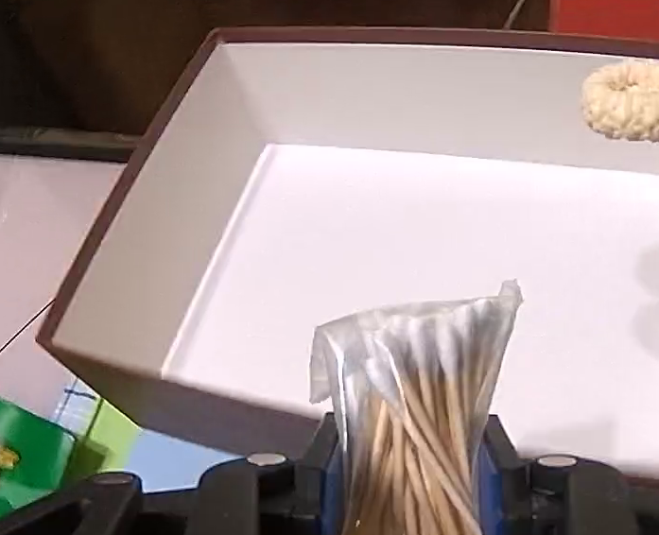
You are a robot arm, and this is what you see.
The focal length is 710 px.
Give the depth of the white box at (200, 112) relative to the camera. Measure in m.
0.460 m from the camera.

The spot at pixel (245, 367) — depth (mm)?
That's 442 mm.

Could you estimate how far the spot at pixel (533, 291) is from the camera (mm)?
Roughly 417 mm.

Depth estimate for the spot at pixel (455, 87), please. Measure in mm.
433 mm, roughly.

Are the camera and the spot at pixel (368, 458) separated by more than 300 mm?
No

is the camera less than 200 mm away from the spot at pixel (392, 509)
Yes

